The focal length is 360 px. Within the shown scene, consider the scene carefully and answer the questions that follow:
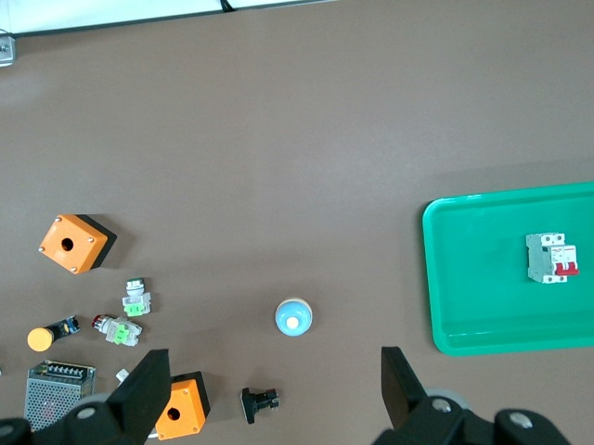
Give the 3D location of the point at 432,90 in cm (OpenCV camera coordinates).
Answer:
(22.5, -22.5, 60.0)

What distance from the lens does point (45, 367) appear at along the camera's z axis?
2.125ft

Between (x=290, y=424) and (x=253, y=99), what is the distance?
582mm

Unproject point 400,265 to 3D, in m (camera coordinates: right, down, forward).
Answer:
(0.175, 0.072, 0.618)

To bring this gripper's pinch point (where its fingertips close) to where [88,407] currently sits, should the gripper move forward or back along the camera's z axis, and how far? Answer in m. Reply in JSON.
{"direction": "back", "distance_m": 0.058}

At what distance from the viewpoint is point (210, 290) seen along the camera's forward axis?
0.642 metres

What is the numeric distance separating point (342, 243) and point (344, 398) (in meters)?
0.278

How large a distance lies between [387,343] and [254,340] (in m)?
0.234

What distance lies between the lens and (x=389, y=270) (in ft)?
2.034

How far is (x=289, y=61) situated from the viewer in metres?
0.613

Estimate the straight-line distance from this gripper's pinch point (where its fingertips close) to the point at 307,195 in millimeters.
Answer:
472

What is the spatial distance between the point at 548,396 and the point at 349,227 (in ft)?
1.479

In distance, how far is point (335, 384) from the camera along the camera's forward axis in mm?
637

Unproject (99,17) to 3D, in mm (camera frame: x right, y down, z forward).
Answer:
(-344, -358, 614)

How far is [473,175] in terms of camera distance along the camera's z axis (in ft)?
1.980

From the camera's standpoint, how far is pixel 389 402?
13.5cm

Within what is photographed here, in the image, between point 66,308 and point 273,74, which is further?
point 66,308

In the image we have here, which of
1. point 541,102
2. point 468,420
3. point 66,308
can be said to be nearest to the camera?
point 468,420

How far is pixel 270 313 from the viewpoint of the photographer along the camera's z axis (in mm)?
637

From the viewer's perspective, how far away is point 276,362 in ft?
2.104

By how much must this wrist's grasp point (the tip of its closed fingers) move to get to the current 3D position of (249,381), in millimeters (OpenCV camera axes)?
(-79, 225, 483)

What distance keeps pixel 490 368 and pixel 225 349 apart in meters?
0.467

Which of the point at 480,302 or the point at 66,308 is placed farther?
the point at 66,308

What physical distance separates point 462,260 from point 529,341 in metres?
0.169

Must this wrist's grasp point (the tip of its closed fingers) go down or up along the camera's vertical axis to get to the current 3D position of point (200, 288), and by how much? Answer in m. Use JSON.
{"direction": "down", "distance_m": 0.057}

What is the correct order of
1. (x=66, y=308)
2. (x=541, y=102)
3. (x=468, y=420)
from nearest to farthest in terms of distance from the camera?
(x=468, y=420) < (x=541, y=102) < (x=66, y=308)

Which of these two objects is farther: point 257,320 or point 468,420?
point 257,320
